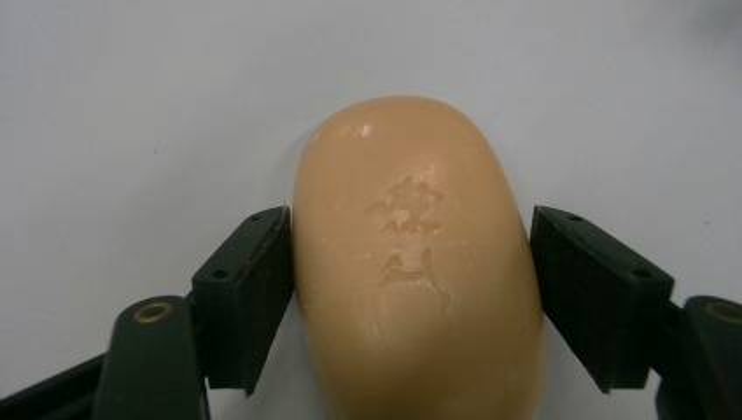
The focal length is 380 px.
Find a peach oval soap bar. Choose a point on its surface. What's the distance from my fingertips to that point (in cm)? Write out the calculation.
Where the fingertips would meet: at (403, 235), depth ≈ 11.4 cm
Peach oval soap bar: at (419, 289), depth ≈ 7.4 cm
Forward = object depth − fingertip depth = 7.4 − 11.4 = -4.0 cm
Right of the fingertips ≈ 0.0 cm
Down from the fingertips ≈ 0.8 cm
Distance = √(forward² + right² + down²) = √((-4.0)² + 0.0² + 0.8²) = 4.1 cm
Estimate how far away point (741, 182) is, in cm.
11.6
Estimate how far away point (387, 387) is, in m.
0.070
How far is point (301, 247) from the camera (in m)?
0.085
